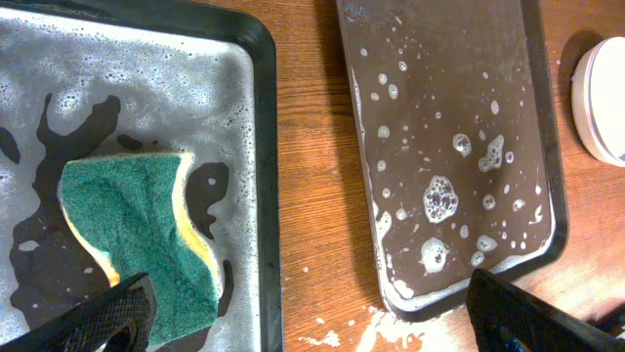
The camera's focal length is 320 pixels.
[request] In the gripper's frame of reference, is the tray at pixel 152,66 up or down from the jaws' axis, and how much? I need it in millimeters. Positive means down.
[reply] -44
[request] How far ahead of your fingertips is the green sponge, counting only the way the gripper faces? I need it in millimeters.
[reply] 92
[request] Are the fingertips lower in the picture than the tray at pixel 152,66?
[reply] yes
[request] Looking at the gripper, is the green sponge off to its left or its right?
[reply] left
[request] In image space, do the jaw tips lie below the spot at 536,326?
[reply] no
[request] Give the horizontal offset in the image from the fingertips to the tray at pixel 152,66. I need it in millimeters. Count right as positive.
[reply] -112
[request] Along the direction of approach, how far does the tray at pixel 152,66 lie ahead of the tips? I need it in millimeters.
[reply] 159
